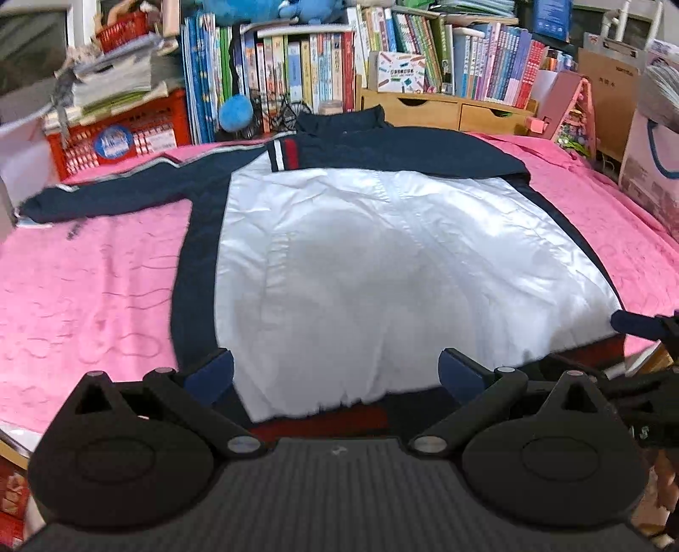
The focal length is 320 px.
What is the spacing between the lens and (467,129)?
2.120ft

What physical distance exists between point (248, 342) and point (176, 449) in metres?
0.137

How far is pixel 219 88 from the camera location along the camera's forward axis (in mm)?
525

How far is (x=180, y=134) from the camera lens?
21.26 inches

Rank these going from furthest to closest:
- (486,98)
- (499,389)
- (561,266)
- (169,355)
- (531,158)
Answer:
1. (486,98)
2. (531,158)
3. (561,266)
4. (169,355)
5. (499,389)

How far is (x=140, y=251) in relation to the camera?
288mm

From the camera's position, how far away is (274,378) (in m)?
0.173

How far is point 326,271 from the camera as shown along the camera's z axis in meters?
0.238

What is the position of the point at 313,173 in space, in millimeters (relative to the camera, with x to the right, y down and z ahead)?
(-33, -133, 395)

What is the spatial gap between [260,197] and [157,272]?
5.61 inches

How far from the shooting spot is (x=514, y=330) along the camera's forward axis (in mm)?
196

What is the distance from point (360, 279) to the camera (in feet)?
0.753

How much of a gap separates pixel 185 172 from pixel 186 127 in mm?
195

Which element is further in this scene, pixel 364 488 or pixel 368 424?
pixel 368 424

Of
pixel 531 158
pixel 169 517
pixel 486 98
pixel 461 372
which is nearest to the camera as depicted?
pixel 169 517

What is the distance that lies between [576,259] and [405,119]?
49.2cm

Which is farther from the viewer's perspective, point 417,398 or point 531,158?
point 531,158

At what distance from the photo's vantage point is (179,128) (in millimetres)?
532

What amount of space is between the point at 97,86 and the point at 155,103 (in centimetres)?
13.6

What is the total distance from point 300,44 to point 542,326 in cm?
66.5

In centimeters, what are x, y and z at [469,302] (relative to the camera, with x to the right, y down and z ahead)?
(9.0, 1.8, 20.5)

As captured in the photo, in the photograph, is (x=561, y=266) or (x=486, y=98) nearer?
(x=561, y=266)

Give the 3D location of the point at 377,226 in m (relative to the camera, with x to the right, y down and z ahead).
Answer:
(0.036, -0.047, 0.294)
